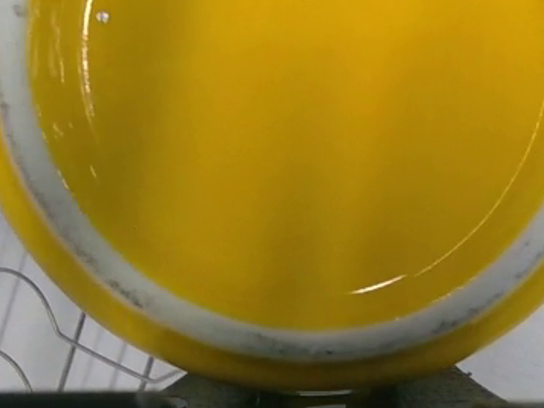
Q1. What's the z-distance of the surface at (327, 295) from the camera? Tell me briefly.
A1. Seen from the camera, the surface at (327, 295) lies at a depth of 71 millimetres.

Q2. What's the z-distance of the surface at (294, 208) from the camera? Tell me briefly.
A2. Seen from the camera, the surface at (294, 208) lies at a depth of 72 millimetres.

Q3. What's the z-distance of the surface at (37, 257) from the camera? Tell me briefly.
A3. Seen from the camera, the surface at (37, 257) lies at a depth of 74 millimetres.

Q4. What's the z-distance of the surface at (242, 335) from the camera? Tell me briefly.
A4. Seen from the camera, the surface at (242, 335) lies at a depth of 71 millimetres.

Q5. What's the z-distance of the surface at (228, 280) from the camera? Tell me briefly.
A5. Seen from the camera, the surface at (228, 280) lies at a depth of 73 millimetres.

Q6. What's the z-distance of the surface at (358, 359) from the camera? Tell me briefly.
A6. Seen from the camera, the surface at (358, 359) lies at a depth of 70 millimetres.

